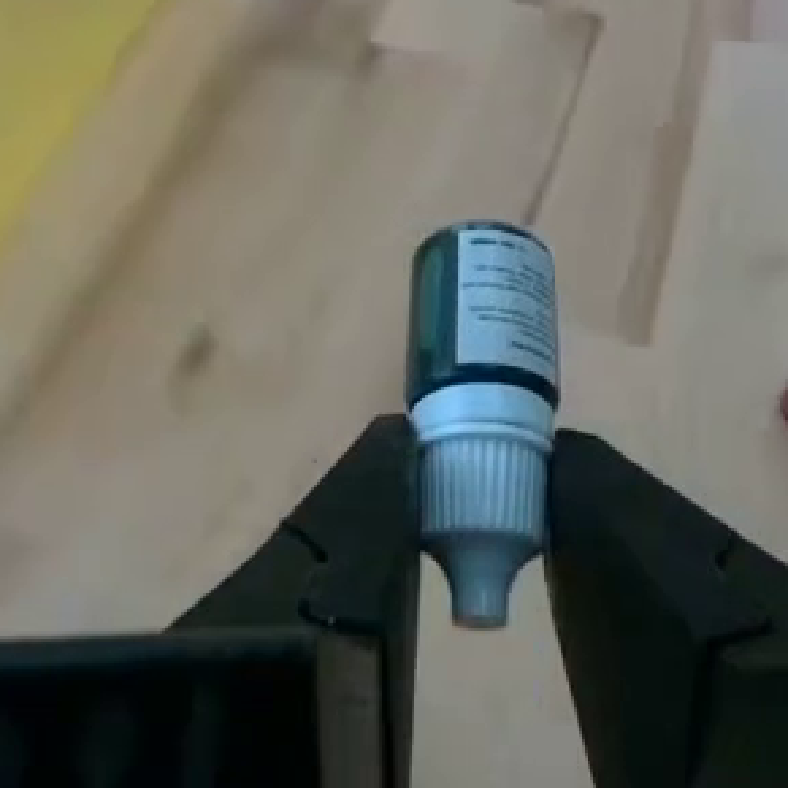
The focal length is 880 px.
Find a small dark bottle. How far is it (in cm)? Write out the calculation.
Position in the image: (483, 356)
Endpoints: (482, 223), (482, 629)
Size in pixels = 629 - 223 = 406 px
Physical size ≈ 4.8 cm
Depth = focal length × physical size / size in pixels = 880 × 4.8 / 406 = 10.4 cm
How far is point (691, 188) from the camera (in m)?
0.297
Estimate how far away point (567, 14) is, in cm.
35.6
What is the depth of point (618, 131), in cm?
31.5
